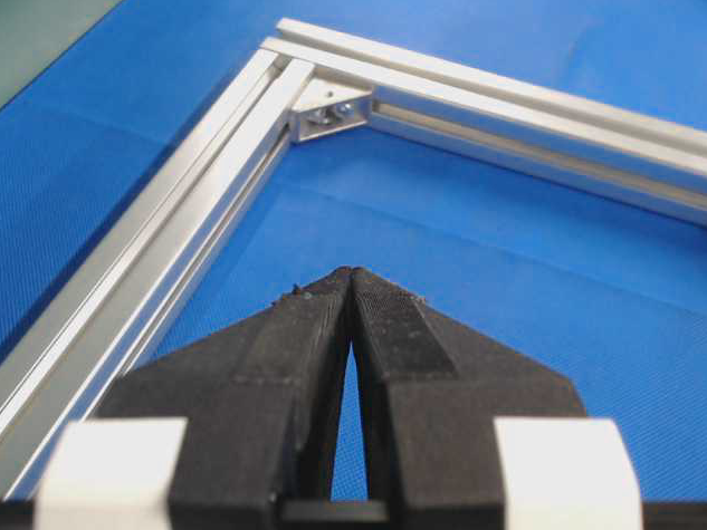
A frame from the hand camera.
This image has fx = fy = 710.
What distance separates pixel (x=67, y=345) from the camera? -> 22.9 centimeters
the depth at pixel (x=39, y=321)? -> 23.2 centimeters
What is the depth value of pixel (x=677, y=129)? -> 29.3 centimeters
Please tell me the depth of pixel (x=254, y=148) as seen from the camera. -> 28.8 centimeters
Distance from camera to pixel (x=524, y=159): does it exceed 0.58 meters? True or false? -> false
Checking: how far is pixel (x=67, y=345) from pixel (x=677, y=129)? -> 24.9 centimeters
